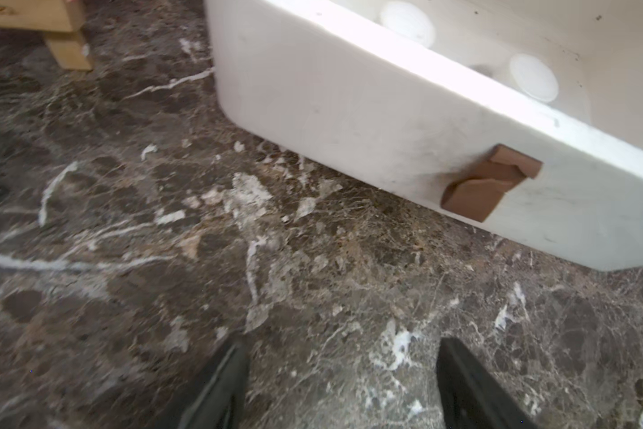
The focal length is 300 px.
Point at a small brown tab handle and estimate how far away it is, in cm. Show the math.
Position in the image: (473, 195)
Edges: (454, 213), (523, 154)
Span in pixels = √((523 - 454)² + (213 - 154)²) = 91 px
Real span ≈ 3.6 cm
Depth = focal length × real span / span in pixels = 300 × 3.6 / 91 = 11.9 cm
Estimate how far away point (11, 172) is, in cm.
18.6
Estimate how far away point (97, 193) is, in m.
0.195
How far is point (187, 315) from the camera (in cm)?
18.0
